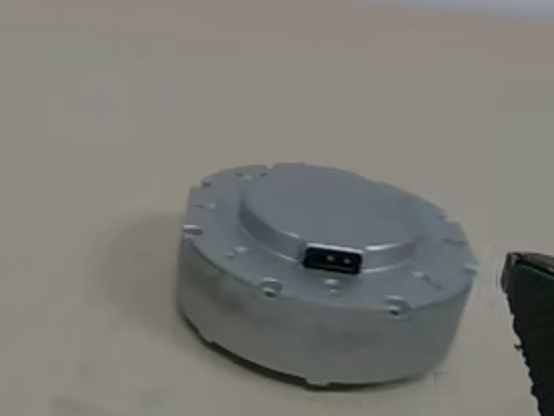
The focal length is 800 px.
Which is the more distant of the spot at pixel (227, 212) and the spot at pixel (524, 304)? The spot at pixel (227, 212) sits farther back.
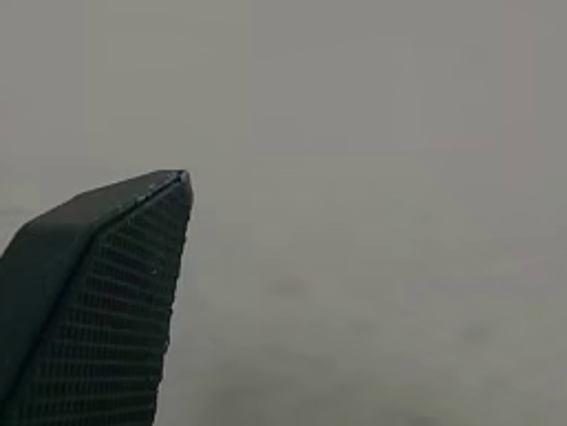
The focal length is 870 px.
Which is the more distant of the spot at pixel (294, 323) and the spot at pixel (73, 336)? The spot at pixel (294, 323) sits farther back.
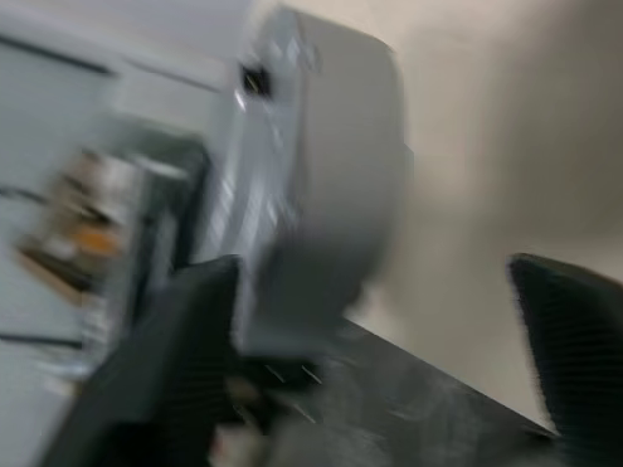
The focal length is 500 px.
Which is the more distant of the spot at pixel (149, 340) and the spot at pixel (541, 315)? The spot at pixel (541, 315) sits farther back.
